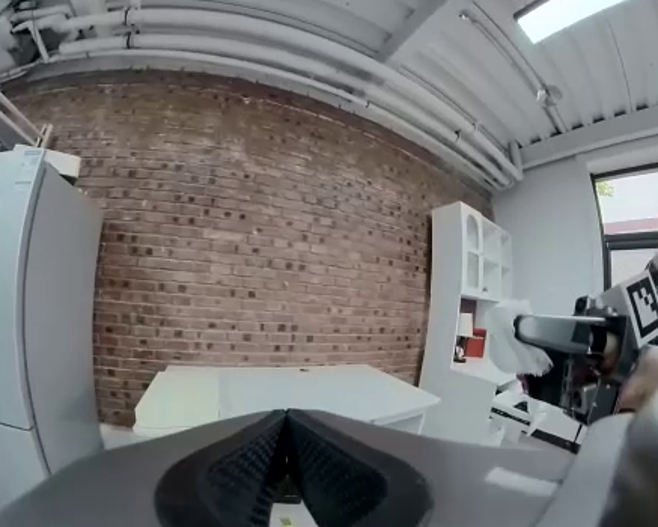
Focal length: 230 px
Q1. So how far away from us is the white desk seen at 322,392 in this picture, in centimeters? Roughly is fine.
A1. It's 92 centimeters away.

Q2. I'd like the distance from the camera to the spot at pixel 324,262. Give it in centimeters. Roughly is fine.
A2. It's 139 centimeters away.

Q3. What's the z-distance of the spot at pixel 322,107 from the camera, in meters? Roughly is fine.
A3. Estimated at 1.56 meters.

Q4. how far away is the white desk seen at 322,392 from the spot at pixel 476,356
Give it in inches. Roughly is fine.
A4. About 67 inches.

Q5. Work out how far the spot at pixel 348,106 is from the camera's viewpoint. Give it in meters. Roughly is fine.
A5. I'd say 1.65 meters.

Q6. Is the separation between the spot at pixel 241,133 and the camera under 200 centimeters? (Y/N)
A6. Y.

